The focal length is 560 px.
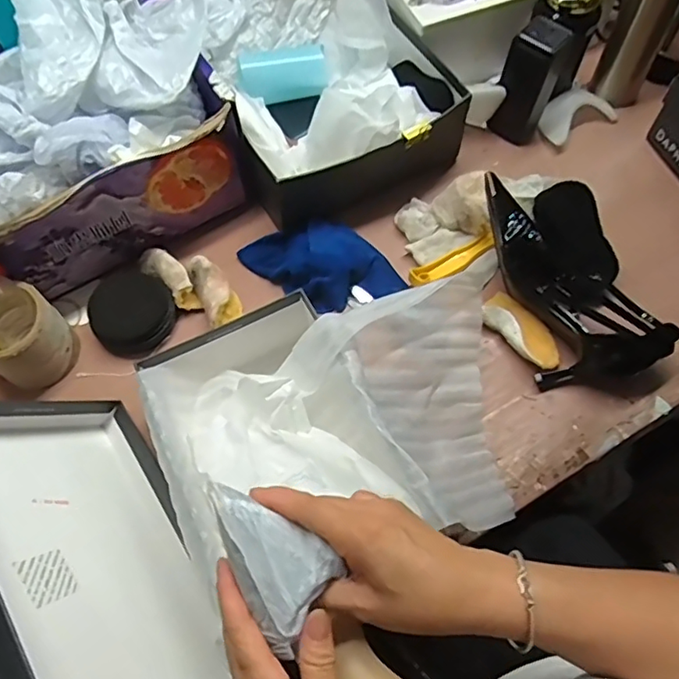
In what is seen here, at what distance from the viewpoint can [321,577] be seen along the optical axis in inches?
12.91

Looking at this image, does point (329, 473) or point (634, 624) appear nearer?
point (634, 624)

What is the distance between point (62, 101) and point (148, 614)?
49.2 cm

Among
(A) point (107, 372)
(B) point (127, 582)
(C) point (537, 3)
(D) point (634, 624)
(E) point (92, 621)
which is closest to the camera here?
(D) point (634, 624)

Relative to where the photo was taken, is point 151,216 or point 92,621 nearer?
point 92,621

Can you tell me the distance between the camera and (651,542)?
0.792 meters

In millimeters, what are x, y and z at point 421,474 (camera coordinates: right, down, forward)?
(68, 113, 459)

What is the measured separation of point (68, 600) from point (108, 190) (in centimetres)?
38.9

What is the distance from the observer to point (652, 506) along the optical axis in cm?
83.1

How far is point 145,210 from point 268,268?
14.8 centimetres

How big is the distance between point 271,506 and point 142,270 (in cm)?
40.8

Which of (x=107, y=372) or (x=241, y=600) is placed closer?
(x=241, y=600)

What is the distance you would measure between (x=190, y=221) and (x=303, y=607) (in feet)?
1.627

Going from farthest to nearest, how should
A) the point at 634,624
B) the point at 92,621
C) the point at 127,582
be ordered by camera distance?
the point at 127,582 → the point at 92,621 → the point at 634,624

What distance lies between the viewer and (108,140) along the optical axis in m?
0.579

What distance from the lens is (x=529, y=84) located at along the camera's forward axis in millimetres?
683

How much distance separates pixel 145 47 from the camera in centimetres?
61.9

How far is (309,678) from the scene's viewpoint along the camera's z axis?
0.304 m

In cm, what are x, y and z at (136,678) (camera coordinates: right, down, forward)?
(-15.5, 25.9, 41.0)

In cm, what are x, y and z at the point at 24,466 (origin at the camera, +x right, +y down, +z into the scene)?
(-27.8, 11.3, 48.6)

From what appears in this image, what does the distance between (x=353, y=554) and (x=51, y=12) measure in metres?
0.619

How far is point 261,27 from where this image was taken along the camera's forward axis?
737 mm

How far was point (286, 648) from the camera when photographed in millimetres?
317
